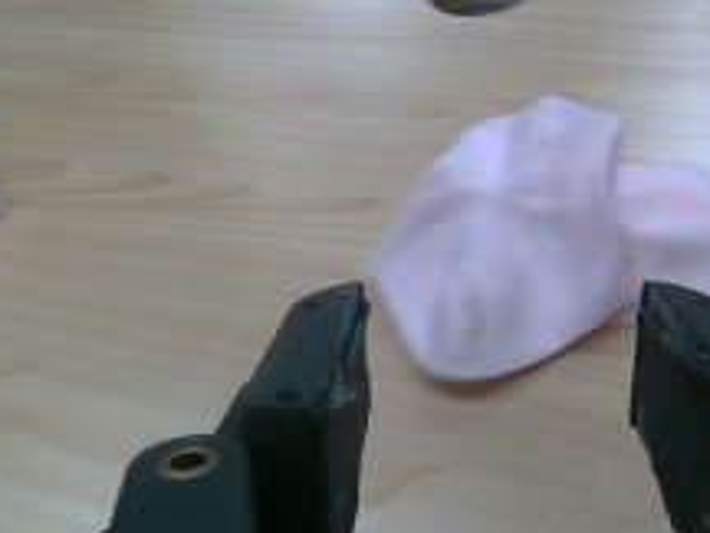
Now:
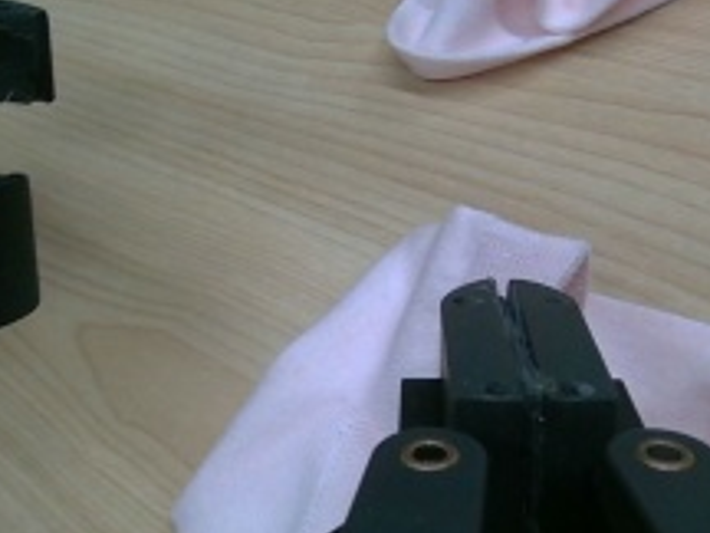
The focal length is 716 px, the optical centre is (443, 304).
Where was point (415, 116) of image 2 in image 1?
out of view
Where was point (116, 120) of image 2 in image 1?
out of view
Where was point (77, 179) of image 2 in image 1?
out of view
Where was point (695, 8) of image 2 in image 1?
out of view
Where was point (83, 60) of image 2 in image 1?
out of view
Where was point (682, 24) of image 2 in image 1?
out of view
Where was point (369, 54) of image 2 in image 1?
out of view
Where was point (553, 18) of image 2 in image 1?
out of view
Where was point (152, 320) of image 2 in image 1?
out of view
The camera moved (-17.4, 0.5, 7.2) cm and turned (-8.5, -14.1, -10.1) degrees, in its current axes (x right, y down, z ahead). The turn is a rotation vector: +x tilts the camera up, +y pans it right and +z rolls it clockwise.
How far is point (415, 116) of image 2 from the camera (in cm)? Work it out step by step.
Same point in image 1: out of view, so can't triangulate
Estimated depth ~ 20.2 cm
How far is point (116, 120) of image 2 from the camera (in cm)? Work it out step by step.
Same point in image 1: out of view, so can't triangulate
Estimated depth ~ 22.8 cm
